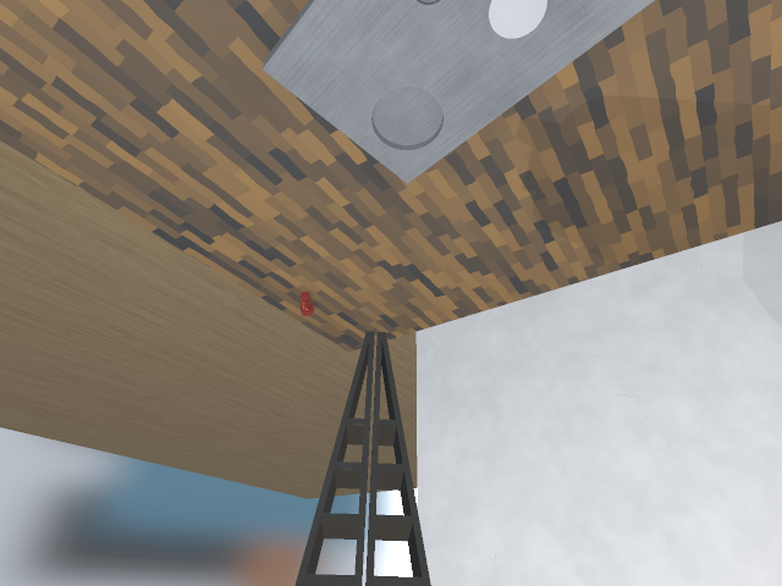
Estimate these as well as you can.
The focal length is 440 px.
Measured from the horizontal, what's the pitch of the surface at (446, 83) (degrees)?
~0°.
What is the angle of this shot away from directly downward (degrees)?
~56°.
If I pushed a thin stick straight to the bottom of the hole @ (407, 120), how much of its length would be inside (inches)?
~0.2 in.
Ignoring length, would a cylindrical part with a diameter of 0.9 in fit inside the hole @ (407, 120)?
Yep.
